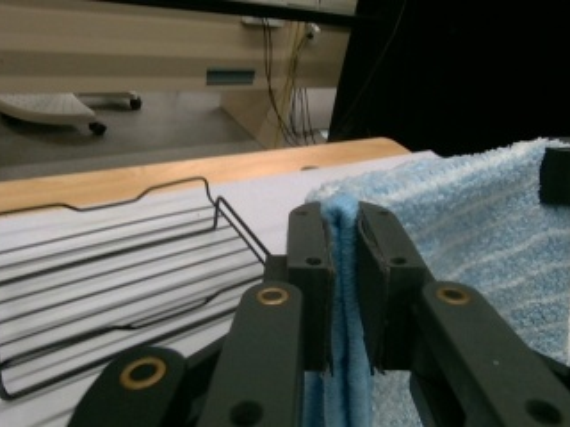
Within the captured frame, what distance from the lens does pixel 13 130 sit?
1.618 m

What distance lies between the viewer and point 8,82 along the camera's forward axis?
46.72 inches

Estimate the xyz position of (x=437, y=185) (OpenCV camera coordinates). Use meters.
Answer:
(0.052, -0.009, 0.129)

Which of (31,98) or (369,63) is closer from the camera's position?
(369,63)

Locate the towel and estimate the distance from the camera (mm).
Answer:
(492, 233), 154 mm

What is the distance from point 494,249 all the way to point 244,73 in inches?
61.69

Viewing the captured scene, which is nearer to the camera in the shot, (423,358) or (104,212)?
(423,358)

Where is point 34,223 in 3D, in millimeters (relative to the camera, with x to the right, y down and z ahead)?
(-241, 9, 379)

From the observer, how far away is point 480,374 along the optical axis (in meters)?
0.050

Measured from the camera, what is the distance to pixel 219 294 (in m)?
0.349

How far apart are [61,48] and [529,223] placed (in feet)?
4.640

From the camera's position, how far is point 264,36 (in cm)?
153.1

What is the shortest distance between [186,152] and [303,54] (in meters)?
0.668

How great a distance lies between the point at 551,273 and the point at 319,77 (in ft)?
5.670

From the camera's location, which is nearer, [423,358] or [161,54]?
[423,358]

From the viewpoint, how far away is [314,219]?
0.323 ft

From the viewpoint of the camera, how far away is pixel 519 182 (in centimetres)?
15.3

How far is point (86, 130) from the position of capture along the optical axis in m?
1.731
